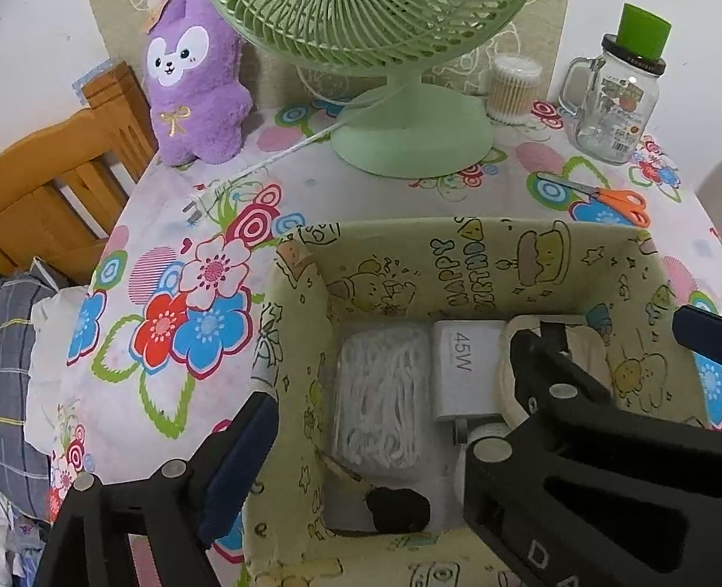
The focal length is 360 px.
Question: Locate the bin with one point.
Answer: <456, 265>

Question: The spot at <597, 315> or the spot at <363, 2>, which one's closer?
Answer: The spot at <363, 2>.

